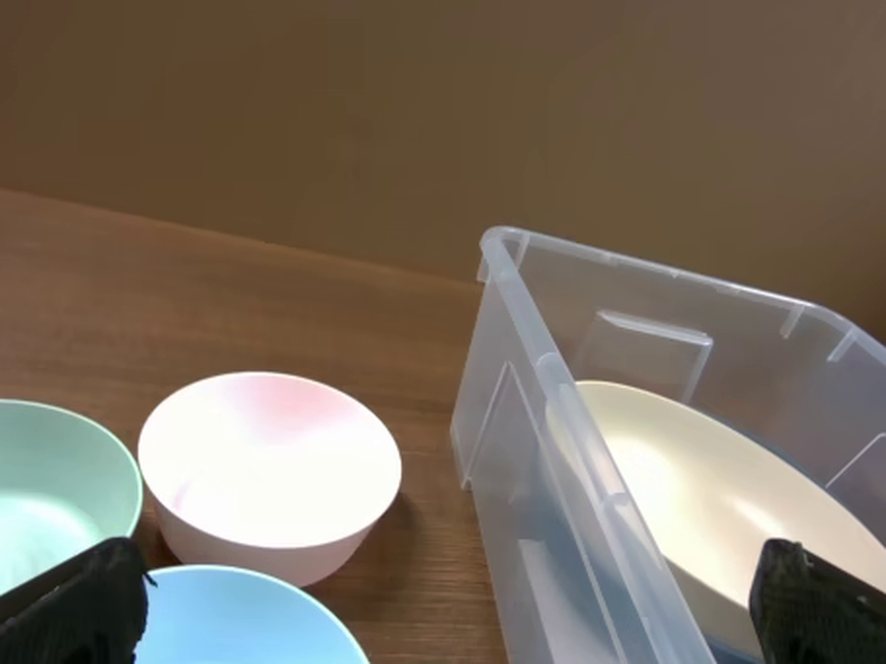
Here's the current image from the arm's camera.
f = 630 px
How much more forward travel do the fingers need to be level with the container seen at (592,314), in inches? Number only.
12.4

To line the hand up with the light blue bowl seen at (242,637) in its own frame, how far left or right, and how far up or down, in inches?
3.1 to the left, then 5.2 down

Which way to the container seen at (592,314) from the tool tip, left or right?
right

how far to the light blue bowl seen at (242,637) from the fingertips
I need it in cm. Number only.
18.1

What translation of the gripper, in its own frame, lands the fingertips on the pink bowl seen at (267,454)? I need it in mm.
101 to the left, then 132 down, then 212 forward

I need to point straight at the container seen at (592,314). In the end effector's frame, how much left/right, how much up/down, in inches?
3.6 to the right, then 3.7 down

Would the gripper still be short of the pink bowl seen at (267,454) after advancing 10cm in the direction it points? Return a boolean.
True

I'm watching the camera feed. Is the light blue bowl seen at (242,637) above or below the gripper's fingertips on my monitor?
Below

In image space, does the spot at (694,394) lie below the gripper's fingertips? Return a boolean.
False

